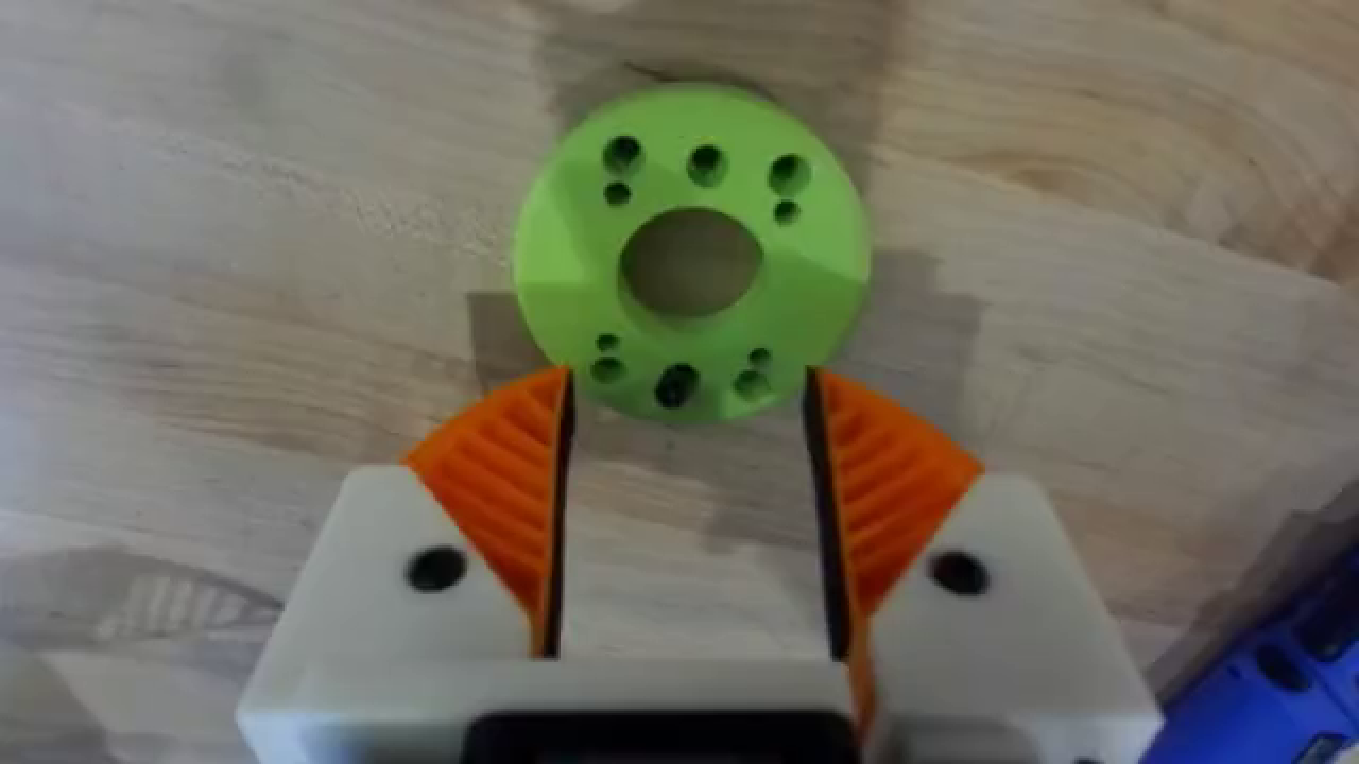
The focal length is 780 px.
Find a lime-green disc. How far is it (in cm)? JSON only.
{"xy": [691, 147], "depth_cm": 17.6}
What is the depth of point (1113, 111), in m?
0.197
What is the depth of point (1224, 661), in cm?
29.3
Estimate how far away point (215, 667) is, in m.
0.284
